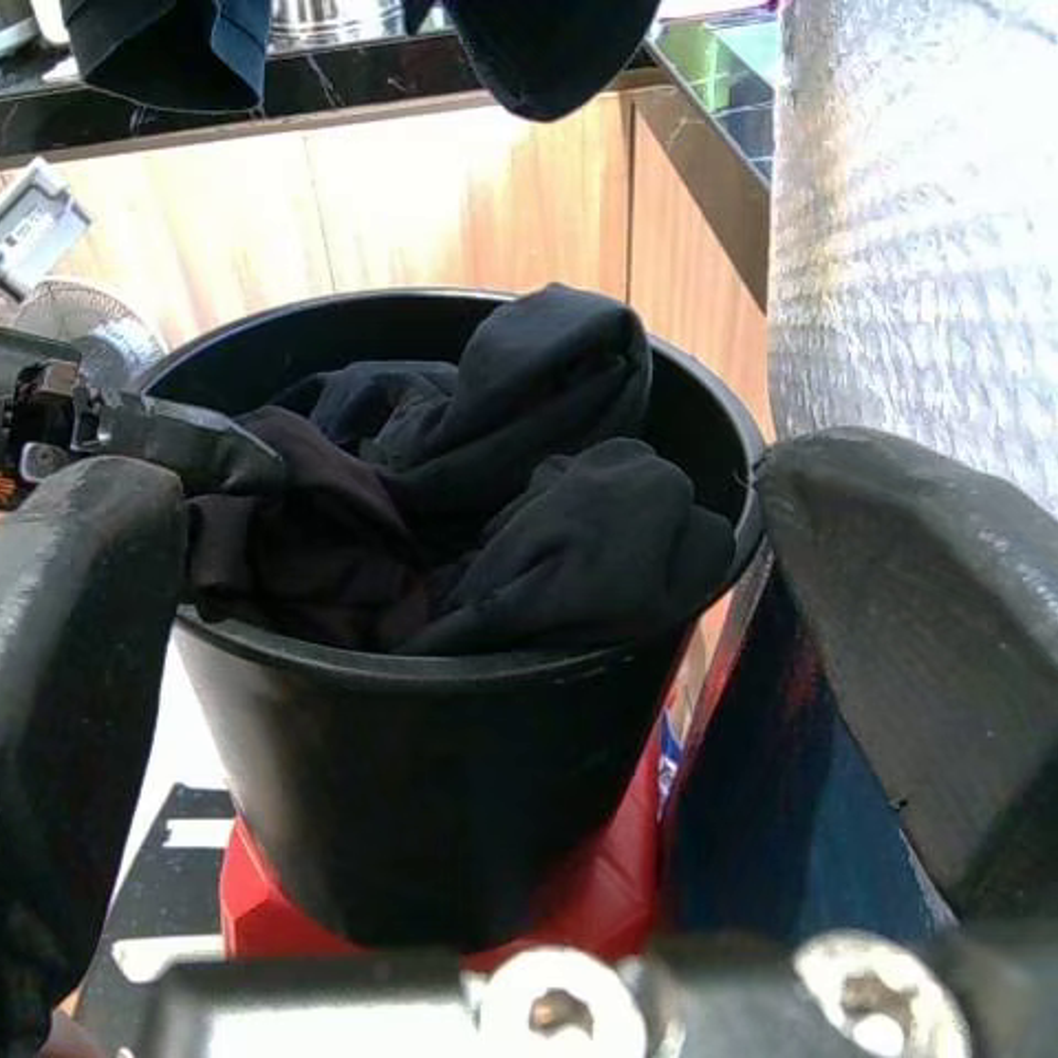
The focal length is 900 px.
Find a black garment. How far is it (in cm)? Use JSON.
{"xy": [162, 54], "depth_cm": 48.3}
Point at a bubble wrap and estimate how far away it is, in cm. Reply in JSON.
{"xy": [948, 192], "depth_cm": 18.1}
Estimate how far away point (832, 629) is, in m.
0.088
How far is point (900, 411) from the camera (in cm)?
21.1
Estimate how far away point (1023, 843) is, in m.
0.063
